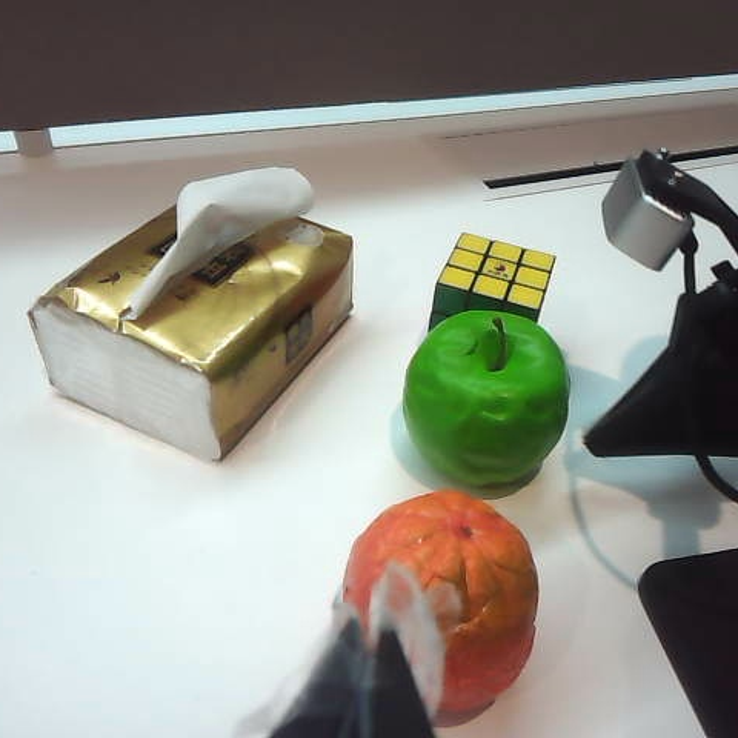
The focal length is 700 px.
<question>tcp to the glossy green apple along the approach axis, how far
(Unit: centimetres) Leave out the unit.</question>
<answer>18.9</answer>
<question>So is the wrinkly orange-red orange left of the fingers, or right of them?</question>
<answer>right</answer>
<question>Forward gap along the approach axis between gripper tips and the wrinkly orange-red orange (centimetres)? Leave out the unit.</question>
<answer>9.7</answer>
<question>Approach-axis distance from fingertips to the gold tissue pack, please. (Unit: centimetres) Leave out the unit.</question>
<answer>21.7</answer>
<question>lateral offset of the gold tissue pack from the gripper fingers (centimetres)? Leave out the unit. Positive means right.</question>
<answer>-9.8</answer>
